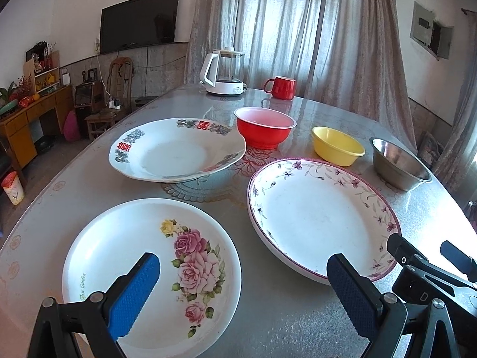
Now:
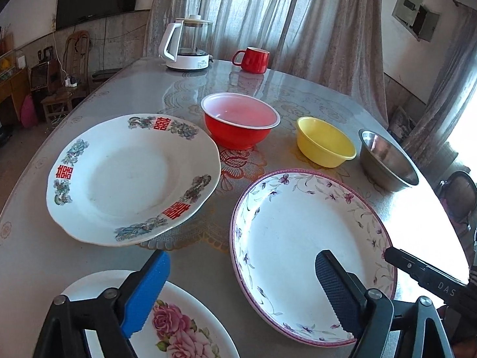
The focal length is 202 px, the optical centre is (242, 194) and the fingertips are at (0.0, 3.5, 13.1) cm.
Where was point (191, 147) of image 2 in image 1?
[225, 141]
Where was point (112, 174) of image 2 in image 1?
[162, 155]
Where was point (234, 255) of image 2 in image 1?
[250, 205]
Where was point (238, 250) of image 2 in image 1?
[253, 202]
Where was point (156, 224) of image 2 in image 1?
[194, 174]
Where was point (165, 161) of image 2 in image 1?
[204, 149]
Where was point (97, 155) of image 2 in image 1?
[150, 142]
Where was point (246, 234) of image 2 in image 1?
[261, 195]
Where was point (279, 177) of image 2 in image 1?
[292, 163]
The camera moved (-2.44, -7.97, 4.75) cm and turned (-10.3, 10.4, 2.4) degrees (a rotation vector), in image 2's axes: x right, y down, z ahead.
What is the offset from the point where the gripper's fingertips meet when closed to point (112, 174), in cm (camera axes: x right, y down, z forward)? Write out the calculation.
In image 1: (162, 155)
Lens distortion: large, but it has little effect on this depth
Corrected for the turn = (162, 155) rotated by (10.3, -10.4, -2.4) degrees = (107, 114)
Parallax in y = 114 - 174 = -60 px
Pixels from centre = 114 - 194 = -80 px
Depth = (focal length * move down - pixels from centre * move ahead) / parallax = (202 * (-7.97) - (-80) * 4.75) / (-60) = (-1609.94 - (-380)) / (-60) = -1229.94 / (-60) = 20.5 cm
Right of the camera ≈ -15.7 cm
Down from the camera ≈ -2.4 cm
Offset = (right, down, depth) - fingertips = (-15.7, -2.4, 20.5) - (0.0, 3.5, 13.1) = (-15.7, -5.9, 7.4) cm
Between the fingers? no
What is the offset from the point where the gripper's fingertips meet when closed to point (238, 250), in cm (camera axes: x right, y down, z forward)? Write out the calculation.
In image 1: (253, 202)
Lens distortion: small
Corrected for the turn = (253, 202) rotated by (10.3, -10.4, -2.4) degrees = (216, 166)
Parallax in y = 166 - 250 = -84 px
Pixels from centre = 166 - 194 = -28 px
Depth = (focal length * move down - pixels from centre * move ahead) / parallax = (202 * (-7.97) - (-28) * 4.75) / (-84) = (-1609.94 - (-133)) / (-84) = -1476.94 / (-84) = 17.6 cm
Right of the camera = (x - centre x) * depth / focal length = (238 - 242) * 17.6 / 202 = -0.3 cm
Down from the camera = (y - centre y) * depth / focal length = (250 - 194) * 17.6 / 202 = 4.9 cm
Offset = (right, down, depth) - fingertips = (-0.3, 4.9, 17.6) - (0.0, 3.5, 13.1) = (-0.3, 1.4, 4.5) cm
Between the fingers? no
